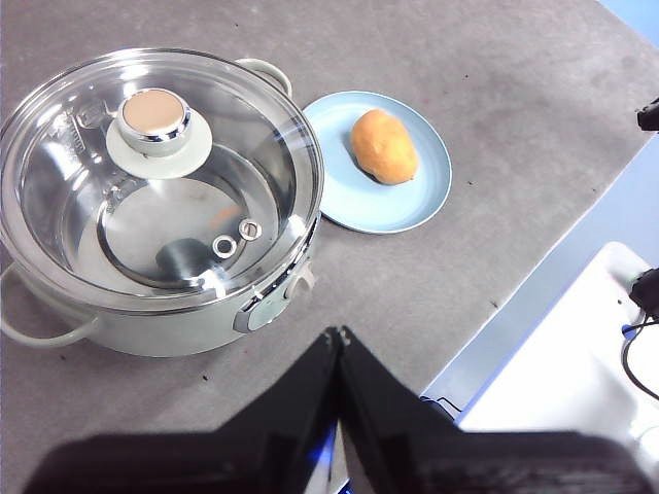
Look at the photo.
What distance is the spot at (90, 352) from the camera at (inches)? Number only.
16.6
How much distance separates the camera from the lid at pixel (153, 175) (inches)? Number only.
12.9
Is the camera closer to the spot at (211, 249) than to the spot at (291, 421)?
no
